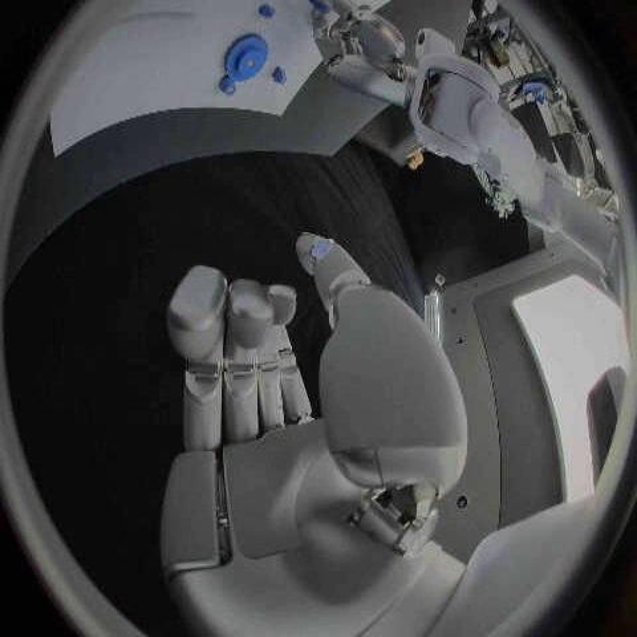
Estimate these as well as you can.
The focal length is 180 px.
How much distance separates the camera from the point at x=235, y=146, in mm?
295
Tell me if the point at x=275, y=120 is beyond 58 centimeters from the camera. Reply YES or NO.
NO
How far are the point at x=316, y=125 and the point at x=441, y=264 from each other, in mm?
2538
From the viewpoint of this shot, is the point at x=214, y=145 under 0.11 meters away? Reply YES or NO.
NO
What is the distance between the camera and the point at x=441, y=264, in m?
2.153
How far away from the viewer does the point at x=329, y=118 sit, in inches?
15.4
